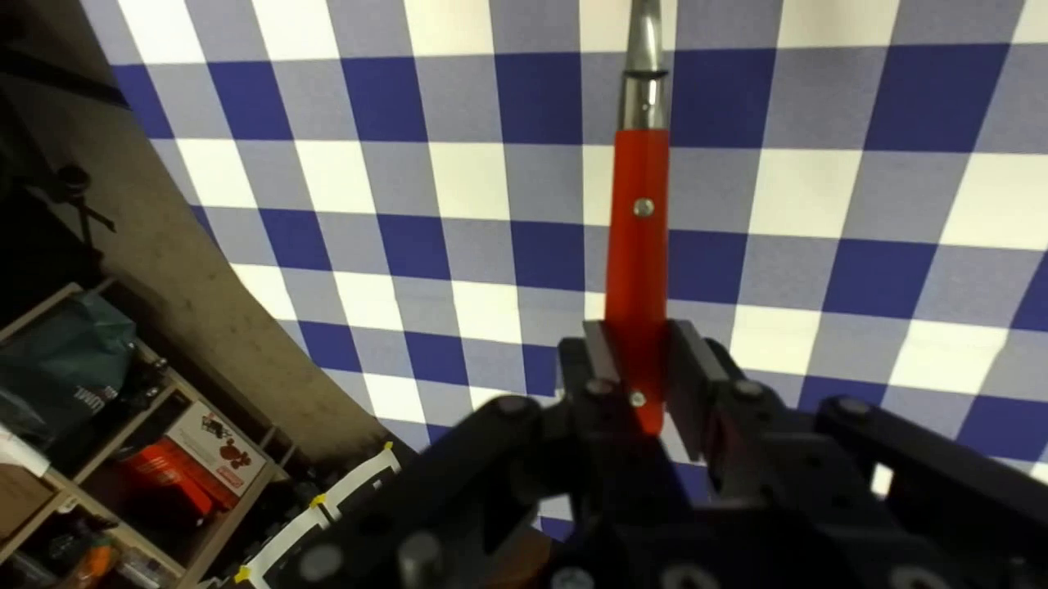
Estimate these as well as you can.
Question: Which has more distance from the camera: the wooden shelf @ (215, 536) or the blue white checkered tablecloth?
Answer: the wooden shelf

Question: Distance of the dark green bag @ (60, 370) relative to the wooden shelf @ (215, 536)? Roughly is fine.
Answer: about 52 centimeters

